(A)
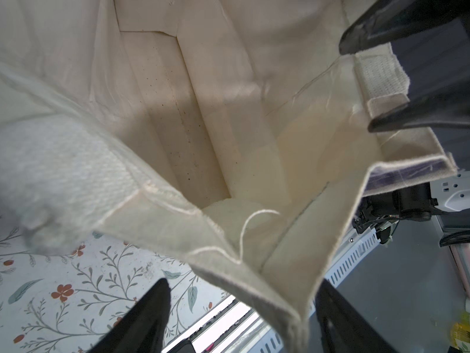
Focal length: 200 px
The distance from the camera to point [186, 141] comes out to 33.3 cm.
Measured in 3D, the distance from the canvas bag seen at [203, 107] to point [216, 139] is 5.8 cm.
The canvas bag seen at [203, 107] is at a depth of 33.1 cm.
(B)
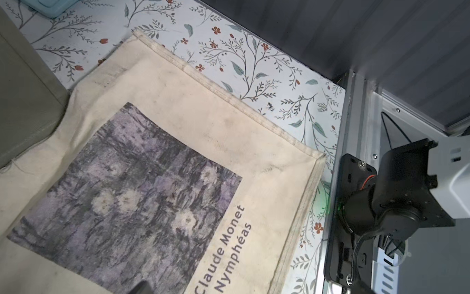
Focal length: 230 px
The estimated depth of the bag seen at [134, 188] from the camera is 29.0 cm.
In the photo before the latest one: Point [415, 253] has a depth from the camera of 55.5 cm.
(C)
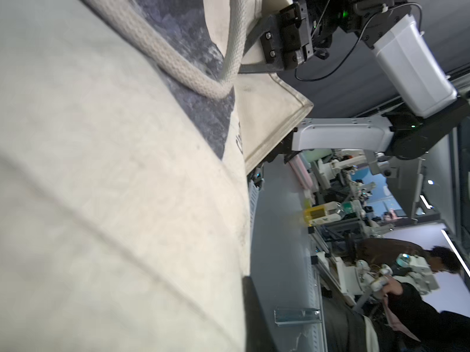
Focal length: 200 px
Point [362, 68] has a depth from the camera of 62.3 cm.
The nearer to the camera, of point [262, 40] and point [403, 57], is point [262, 40].
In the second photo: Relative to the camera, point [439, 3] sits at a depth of 36.8 cm.
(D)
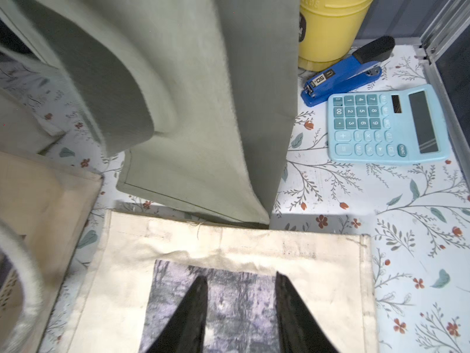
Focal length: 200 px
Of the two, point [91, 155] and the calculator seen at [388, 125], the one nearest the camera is the calculator seen at [388, 125].
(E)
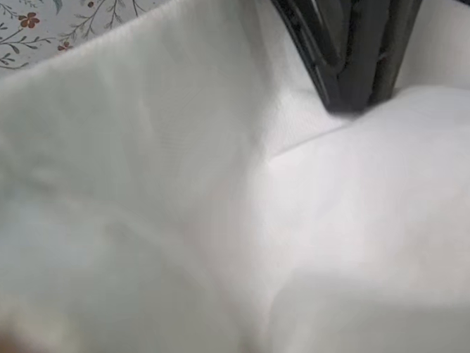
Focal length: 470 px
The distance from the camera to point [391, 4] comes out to 13.3 cm.
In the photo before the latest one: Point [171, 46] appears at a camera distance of 9.4 cm.
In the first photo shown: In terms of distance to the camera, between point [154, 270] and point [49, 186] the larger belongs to point [154, 270].
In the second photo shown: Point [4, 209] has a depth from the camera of 24.9 cm.
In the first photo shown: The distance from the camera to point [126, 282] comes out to 27.4 cm.
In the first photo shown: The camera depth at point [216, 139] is 31.9 cm.
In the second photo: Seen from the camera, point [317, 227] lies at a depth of 33.2 cm.
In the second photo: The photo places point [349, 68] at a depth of 51.2 cm.
